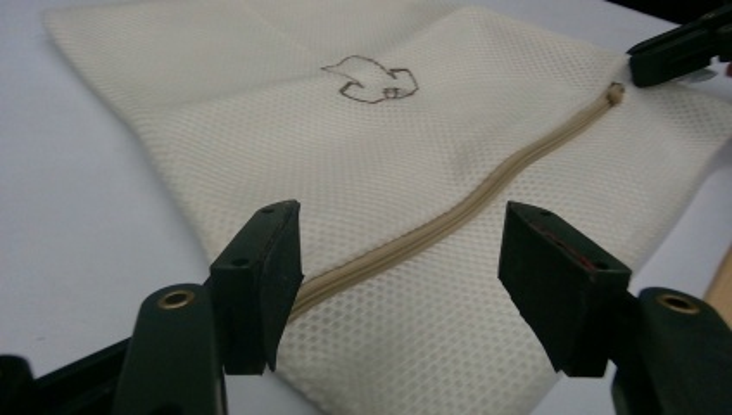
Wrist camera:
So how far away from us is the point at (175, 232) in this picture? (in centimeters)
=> 16.9 centimeters.
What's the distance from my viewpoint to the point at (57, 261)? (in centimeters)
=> 15.4 centimeters.
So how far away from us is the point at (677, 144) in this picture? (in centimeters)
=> 24.4 centimeters.
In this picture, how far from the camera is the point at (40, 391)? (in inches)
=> 2.2 inches.
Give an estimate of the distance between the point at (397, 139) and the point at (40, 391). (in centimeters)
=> 19.2 centimeters.
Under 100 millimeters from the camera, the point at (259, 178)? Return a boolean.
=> False
